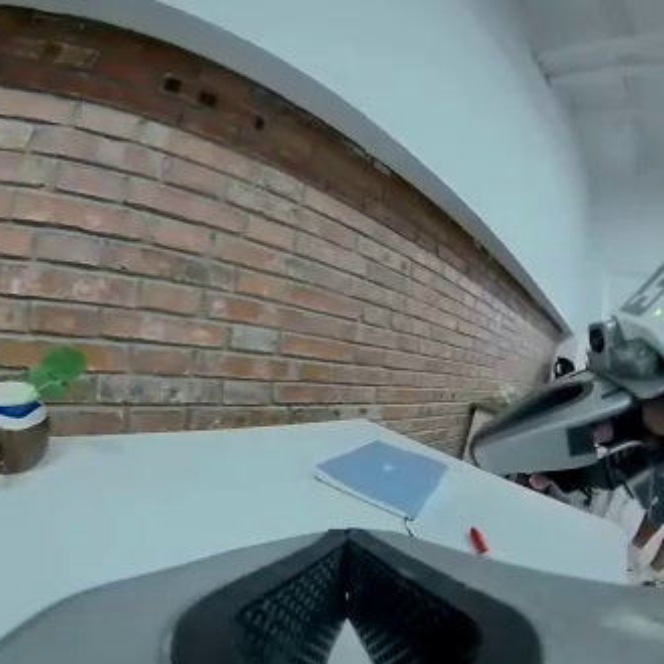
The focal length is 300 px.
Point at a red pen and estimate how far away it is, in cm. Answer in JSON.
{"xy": [479, 542], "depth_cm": 31.2}
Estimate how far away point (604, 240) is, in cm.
240.8
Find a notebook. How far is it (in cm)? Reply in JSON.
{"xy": [381, 475], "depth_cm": 44.6}
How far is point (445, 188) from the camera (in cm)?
78.4
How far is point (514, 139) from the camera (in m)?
1.019
